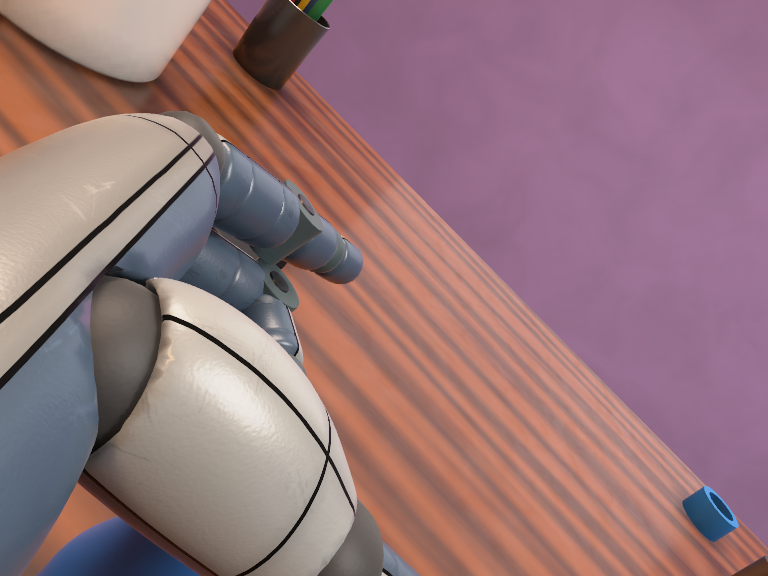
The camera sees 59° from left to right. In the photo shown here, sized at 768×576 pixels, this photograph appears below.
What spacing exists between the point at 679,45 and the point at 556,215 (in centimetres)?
88.0

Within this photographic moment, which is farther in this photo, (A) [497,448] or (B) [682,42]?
(B) [682,42]

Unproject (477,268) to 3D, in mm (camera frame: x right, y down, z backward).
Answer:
(119, -25, -866)

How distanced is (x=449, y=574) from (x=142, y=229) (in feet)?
1.180

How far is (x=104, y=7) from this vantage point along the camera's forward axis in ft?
1.626

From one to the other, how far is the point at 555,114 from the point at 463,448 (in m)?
2.856

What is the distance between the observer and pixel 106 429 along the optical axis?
0.078 metres

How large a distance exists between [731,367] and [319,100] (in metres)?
2.838

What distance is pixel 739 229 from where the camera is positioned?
2.981 metres

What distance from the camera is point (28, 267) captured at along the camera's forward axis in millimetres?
72

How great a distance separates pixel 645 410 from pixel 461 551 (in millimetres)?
3141

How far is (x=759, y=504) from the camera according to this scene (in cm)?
321.2

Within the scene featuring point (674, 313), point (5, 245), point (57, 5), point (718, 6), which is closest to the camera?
point (5, 245)

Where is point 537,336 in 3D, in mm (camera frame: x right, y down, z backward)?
(189, 60, -837)

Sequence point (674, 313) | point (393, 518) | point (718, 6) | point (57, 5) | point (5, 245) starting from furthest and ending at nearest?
point (674, 313), point (718, 6), point (57, 5), point (393, 518), point (5, 245)

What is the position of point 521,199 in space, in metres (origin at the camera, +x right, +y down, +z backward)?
(0.657, -0.423, -3.253)

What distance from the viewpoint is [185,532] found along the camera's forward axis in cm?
8.5

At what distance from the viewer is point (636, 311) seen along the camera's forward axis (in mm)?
3198

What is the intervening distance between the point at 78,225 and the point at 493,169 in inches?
129.16

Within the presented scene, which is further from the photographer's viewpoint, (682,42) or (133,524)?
(682,42)

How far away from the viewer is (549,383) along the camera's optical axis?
0.747 metres

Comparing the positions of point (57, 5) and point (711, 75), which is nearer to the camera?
point (57, 5)

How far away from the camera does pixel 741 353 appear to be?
10.139 feet
